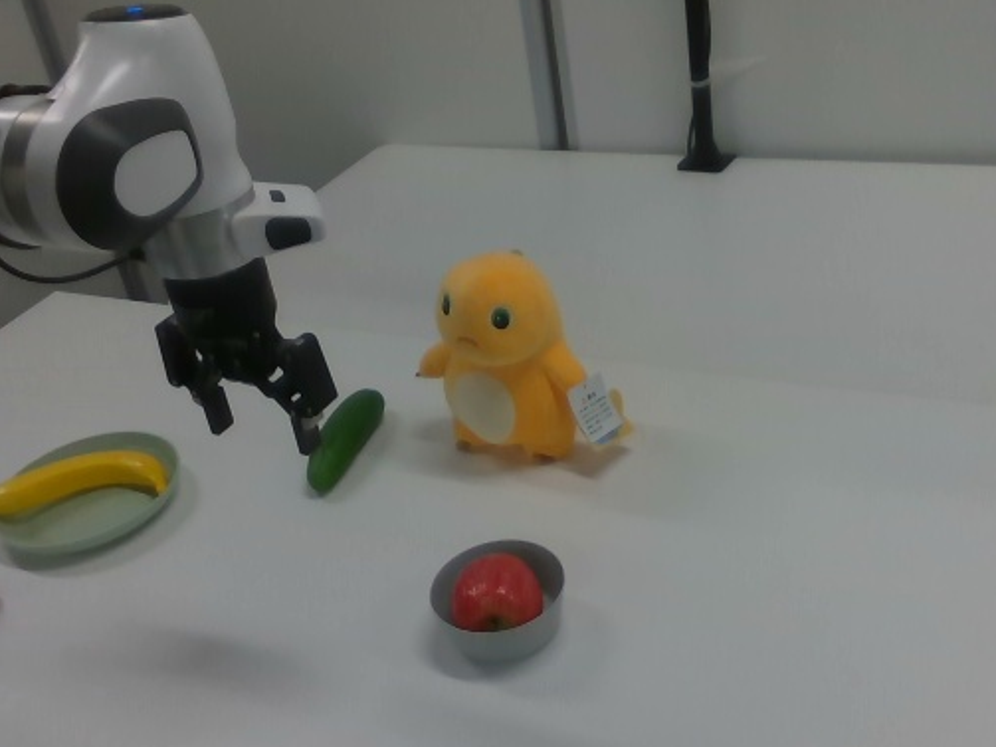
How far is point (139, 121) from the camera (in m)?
0.74
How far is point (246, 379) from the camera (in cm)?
93.3
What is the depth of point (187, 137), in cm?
77.3
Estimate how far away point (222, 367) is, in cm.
93.8
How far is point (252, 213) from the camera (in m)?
0.85
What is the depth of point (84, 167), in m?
0.72
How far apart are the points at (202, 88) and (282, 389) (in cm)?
23.5
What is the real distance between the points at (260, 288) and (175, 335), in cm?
10.6
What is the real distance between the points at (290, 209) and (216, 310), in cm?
9.1
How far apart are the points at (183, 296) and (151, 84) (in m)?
0.16
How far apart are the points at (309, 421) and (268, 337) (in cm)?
7.5
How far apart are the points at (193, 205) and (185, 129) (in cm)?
6.5
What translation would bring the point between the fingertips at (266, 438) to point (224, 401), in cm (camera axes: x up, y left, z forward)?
3.1, 3.7, 1.3
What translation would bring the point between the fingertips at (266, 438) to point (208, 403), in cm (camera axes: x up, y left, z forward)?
2.9, 4.6, -0.4
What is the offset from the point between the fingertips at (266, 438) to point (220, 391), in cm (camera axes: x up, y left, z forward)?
3.9, 3.9, 0.6
